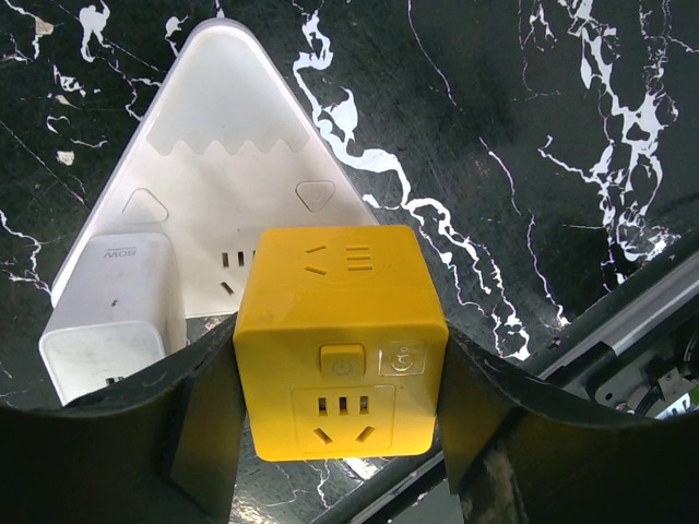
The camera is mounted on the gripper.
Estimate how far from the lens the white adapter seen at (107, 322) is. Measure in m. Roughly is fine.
0.12
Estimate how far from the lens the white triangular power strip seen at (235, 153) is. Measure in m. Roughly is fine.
0.16
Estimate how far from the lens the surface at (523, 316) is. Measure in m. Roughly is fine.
0.28
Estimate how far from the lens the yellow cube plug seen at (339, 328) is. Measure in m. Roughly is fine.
0.11
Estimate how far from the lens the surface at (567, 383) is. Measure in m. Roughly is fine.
0.31
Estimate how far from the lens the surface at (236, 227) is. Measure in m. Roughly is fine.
0.17
